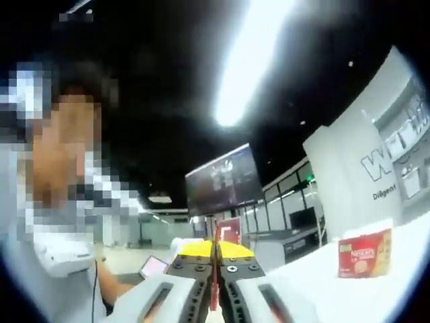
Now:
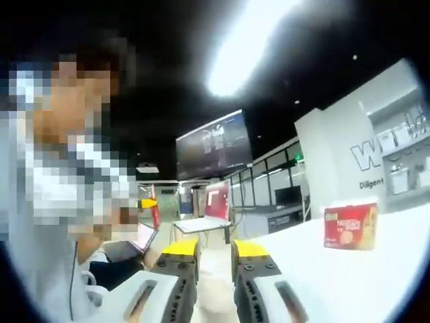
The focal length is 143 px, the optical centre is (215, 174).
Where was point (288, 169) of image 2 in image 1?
[301, 190]
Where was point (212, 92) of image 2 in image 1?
[219, 123]
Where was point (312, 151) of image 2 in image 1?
[322, 169]
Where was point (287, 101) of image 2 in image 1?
[293, 123]
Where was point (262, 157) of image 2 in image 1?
[274, 182]
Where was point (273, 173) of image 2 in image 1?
[286, 195]
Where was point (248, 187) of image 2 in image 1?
[262, 212]
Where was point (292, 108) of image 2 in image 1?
[299, 128]
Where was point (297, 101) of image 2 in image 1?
[302, 122]
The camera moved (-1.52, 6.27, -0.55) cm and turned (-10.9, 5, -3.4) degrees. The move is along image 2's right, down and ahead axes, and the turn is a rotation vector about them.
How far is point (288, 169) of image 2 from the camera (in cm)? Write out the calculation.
In image 1: (301, 190)
Lens distortion: too large to triangulate
Depth by eye ~ 370.1 cm
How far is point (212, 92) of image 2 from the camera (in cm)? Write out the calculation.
In image 1: (219, 123)
Lens distortion: too large to triangulate
Depth by eye ~ 195.5 cm
